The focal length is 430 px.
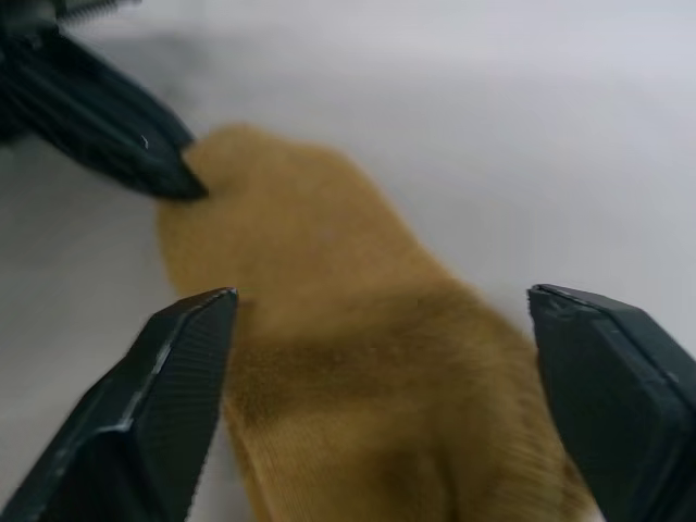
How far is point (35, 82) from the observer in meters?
0.138

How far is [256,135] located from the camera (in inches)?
6.59

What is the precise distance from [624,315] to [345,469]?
0.061 meters

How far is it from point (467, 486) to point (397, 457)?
0.050ft

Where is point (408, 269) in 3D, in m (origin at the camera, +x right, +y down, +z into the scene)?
(0.019, 0.002, 0.127)

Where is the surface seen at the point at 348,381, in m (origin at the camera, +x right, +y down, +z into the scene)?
(0.001, 0.029, 0.104)

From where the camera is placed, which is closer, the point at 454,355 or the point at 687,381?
the point at 687,381

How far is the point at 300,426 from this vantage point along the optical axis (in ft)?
0.303

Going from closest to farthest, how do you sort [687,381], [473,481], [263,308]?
[687,381]
[473,481]
[263,308]

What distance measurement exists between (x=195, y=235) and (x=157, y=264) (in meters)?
0.015

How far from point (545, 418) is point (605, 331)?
0.094 ft

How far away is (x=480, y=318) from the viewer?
4.32 inches

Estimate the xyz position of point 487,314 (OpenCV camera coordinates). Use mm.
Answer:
(38, 14, 111)

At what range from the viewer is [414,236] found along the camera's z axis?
14.7 centimetres

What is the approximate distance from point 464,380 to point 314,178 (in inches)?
3.44

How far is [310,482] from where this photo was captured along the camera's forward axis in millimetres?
87

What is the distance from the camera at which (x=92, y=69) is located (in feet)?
0.496

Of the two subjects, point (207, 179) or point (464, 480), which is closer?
point (464, 480)

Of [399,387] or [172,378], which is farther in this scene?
[399,387]

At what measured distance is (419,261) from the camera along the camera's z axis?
0.132 metres

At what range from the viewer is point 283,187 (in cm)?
15.0

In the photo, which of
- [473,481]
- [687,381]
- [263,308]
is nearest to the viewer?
[687,381]

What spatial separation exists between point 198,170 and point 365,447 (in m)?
0.110
